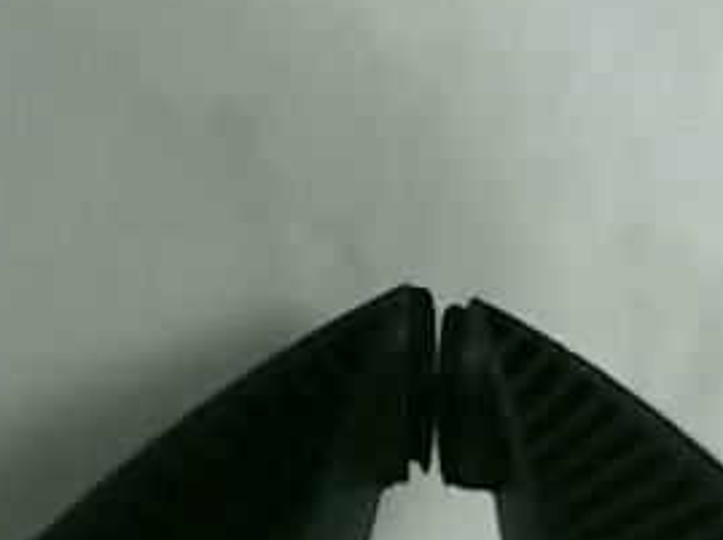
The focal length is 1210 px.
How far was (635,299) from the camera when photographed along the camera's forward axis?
13.3 cm

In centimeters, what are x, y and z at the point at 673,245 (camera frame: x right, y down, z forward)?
(3.5, -0.3, 13.3)

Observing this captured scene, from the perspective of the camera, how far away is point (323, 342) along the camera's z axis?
0.120 metres

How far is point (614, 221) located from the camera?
0.133 meters

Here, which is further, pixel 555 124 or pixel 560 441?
pixel 555 124

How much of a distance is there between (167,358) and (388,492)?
0.092 ft

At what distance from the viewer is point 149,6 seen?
0.448 feet

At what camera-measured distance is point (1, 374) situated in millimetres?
138

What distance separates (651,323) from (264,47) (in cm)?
5.3

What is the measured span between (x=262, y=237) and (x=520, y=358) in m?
0.034

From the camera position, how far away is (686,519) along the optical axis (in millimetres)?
96

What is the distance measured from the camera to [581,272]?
133mm

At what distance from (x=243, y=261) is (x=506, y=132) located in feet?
0.106

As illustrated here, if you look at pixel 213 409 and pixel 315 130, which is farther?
pixel 315 130

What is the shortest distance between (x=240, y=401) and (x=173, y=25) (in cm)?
4.6

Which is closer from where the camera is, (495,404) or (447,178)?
(495,404)

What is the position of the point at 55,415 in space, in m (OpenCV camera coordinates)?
(-0.033, 0.015, 0.137)

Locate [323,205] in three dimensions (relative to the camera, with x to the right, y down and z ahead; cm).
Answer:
(-0.4, -0.7, 13.5)

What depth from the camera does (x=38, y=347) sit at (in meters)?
0.137

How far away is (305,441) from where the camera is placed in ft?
0.357
